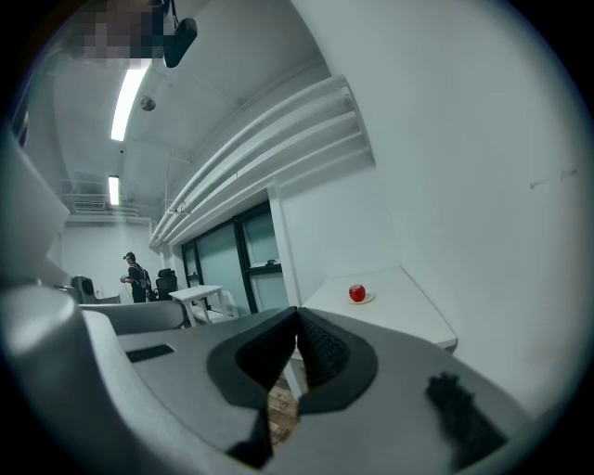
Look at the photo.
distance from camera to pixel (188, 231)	246.5 cm
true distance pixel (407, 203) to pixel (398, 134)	30.8 cm
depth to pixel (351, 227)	110.0 cm
